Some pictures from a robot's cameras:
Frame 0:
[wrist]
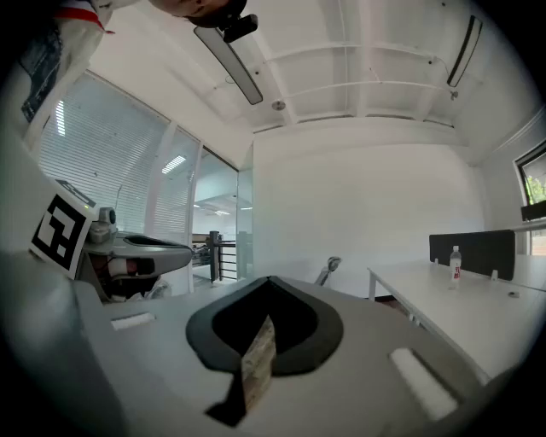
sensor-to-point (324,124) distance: 2.07 metres.
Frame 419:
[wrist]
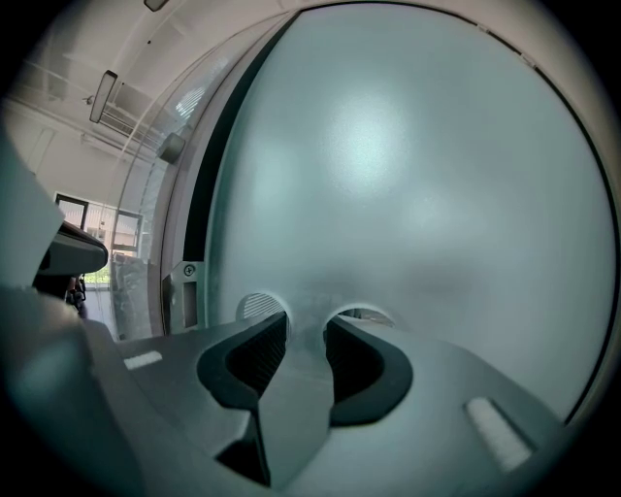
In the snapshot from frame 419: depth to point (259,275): 0.12 metres.
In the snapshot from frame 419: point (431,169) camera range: 0.11 metres.
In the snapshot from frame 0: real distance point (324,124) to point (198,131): 2.18 metres.
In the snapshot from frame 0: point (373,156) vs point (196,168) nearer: Point (196,168).
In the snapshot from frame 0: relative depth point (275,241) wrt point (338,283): 0.46 metres.
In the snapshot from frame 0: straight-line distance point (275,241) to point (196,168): 1.47 metres.
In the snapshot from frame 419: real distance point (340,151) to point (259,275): 0.13 metres.
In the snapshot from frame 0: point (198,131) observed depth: 1.31 metres.
